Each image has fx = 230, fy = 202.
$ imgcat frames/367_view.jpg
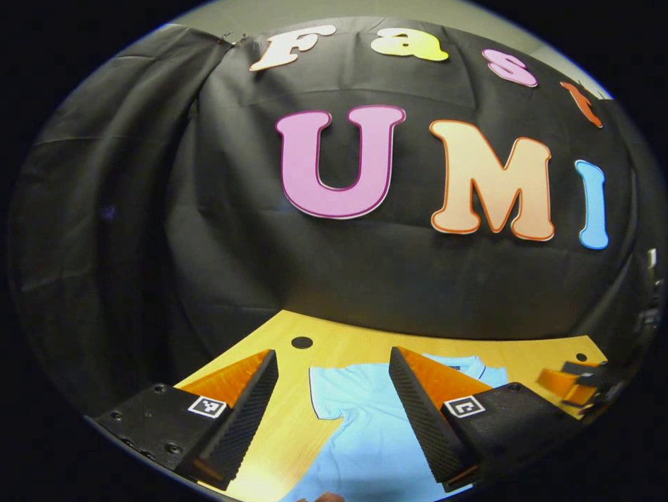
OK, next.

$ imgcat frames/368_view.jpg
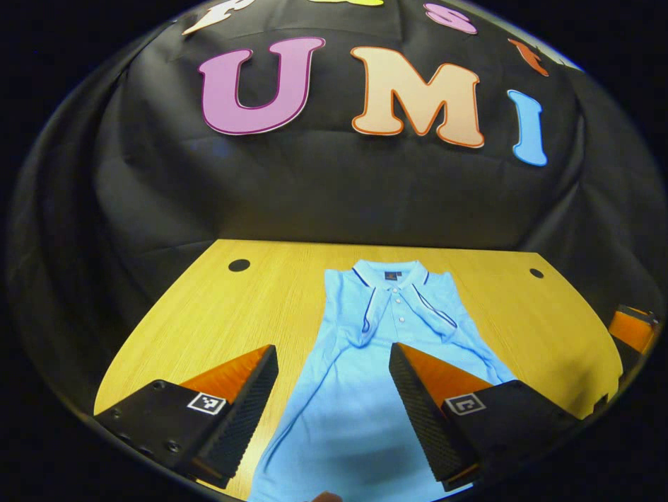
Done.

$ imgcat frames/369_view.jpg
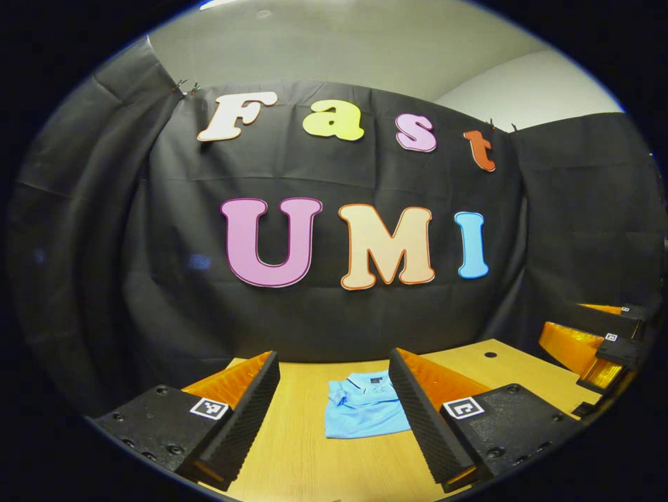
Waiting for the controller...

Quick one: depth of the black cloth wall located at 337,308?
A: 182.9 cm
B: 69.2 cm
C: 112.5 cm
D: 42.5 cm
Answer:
B: 69.2 cm
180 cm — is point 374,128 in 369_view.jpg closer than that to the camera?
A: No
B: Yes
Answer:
B: Yes
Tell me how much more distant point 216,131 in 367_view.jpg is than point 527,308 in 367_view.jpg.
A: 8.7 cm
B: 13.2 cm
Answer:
B: 13.2 cm
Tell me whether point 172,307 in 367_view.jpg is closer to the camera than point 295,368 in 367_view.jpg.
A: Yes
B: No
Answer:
B: No
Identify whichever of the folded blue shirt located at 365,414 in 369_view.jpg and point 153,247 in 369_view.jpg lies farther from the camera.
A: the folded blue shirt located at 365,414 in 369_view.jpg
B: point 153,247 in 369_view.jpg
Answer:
B: point 153,247 in 369_view.jpg
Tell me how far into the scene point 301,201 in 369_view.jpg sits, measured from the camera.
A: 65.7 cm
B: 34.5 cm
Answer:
A: 65.7 cm
